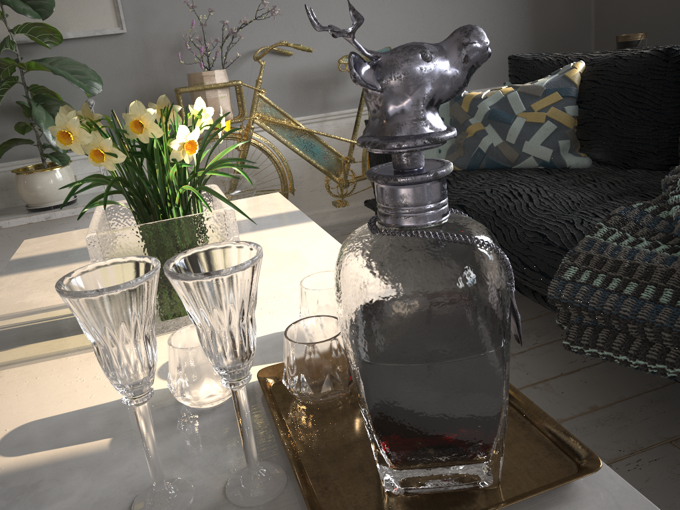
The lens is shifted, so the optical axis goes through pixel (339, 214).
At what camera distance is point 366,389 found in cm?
47

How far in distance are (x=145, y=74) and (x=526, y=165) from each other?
70.3 inches

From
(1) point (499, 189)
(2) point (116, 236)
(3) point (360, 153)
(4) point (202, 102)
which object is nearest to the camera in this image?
(2) point (116, 236)

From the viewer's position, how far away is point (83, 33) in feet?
8.60

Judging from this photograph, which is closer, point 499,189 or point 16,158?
point 499,189

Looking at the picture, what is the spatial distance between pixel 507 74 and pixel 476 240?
3.13m

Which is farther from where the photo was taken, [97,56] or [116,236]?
[97,56]

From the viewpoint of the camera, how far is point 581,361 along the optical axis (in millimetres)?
1600

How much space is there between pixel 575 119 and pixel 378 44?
4.39 feet

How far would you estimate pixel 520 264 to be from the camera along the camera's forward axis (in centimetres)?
155

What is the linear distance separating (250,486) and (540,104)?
180cm

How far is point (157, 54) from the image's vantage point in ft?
9.04

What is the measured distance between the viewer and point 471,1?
10.5ft

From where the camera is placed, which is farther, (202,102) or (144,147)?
(202,102)

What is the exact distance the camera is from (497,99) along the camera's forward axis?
212 cm

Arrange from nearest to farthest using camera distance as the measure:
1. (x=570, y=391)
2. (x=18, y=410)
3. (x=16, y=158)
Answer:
(x=18, y=410) < (x=570, y=391) < (x=16, y=158)

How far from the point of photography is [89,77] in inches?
96.6

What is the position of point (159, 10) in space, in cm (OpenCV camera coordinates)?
(-84, -95, 272)

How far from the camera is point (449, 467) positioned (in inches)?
19.3

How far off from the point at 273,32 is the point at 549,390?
2.13m

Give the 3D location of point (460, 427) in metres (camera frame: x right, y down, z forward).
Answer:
(0.10, 0.17, 0.47)

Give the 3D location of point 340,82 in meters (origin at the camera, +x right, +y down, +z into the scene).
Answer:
(0.00, -0.69, 3.06)

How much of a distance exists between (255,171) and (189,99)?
480 millimetres
